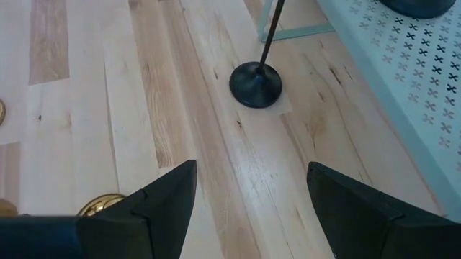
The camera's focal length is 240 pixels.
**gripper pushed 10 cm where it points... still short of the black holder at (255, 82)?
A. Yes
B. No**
A

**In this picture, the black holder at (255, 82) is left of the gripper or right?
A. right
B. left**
A

